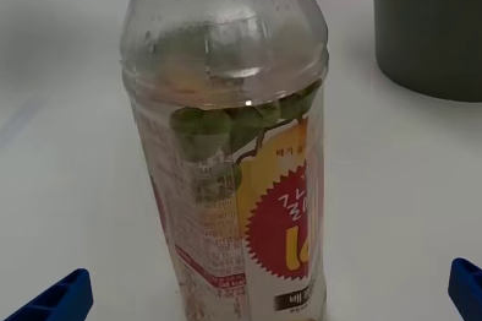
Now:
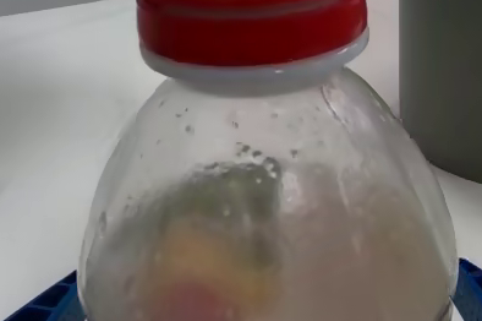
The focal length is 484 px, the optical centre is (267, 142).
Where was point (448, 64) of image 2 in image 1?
out of view
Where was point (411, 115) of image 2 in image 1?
[387, 44]
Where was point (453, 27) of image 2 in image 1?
out of view
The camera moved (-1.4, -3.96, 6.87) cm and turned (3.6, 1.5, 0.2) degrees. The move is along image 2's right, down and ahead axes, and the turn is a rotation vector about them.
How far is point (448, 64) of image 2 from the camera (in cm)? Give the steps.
In image 1: out of view, so can't triangulate
Estimated depth ≈ 30.5 cm
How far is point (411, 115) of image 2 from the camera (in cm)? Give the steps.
In image 1: (387, 44)
Lens distortion: small
Without the rotation = (387, 44) rotated by (-3.6, -1.5, -0.2) degrees = (372, 75)
Disparity in y = 75 - 115 = -40 px
Pixels from centre = 75 - 142 = -67 px
Depth = (focal length * move down - pixels from centre * move ahead) / disparity = (484 * (-3.96) - (-67) * 6.87) / (-40) = (-1916.64 - (-460.29)) / (-40) = -1456.35 / (-40) = 36.4 cm
